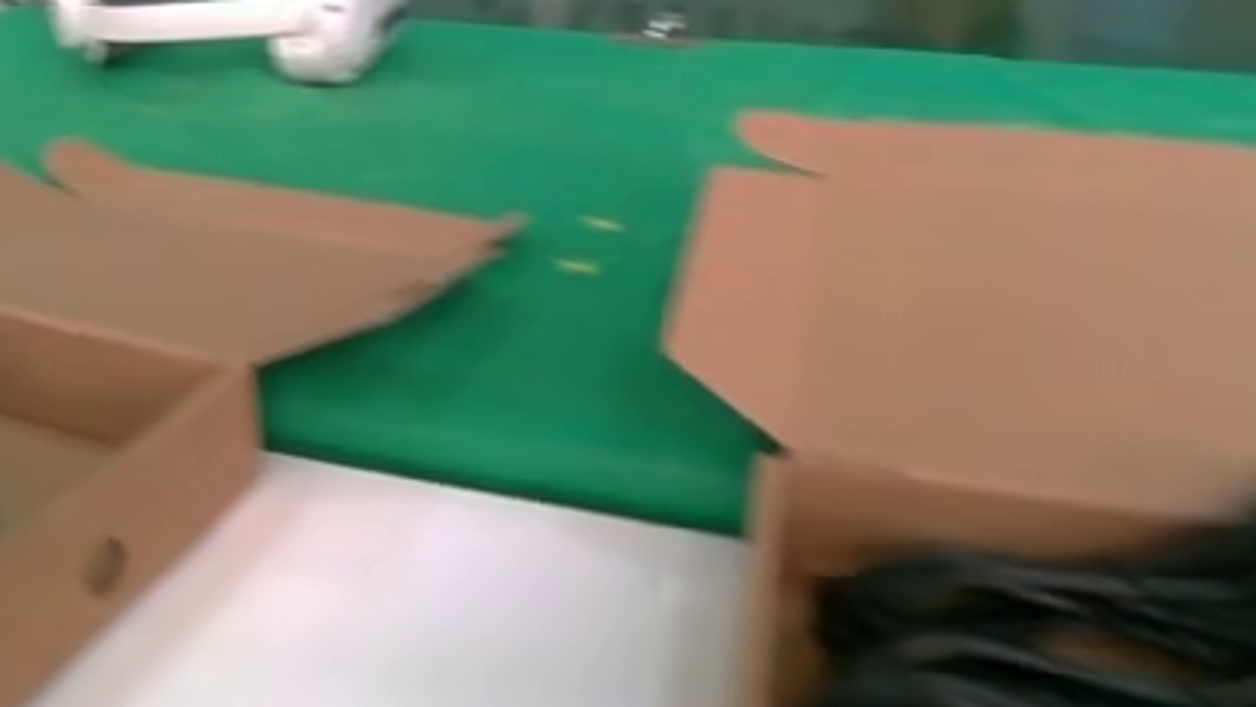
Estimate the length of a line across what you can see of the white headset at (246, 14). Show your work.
Physical span ≈ 25.2 cm
Endpoints: (49, 12), (401, 17)
Span in the image = √((401 − 49)² + (17 − 12)²) = 352 px
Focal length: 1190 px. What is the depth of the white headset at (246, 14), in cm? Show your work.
Depth = focal length × physical span / span in the image = 1190 × 25.2 / 352 = 85.2 cm
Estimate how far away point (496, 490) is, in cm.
44.9
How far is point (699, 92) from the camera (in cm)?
81.2
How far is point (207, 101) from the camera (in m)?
0.821
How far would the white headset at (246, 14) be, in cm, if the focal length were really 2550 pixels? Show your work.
Depth = focal length × physical span / span in the image = 2550 × 25.2 / 352 = 182.6 cm
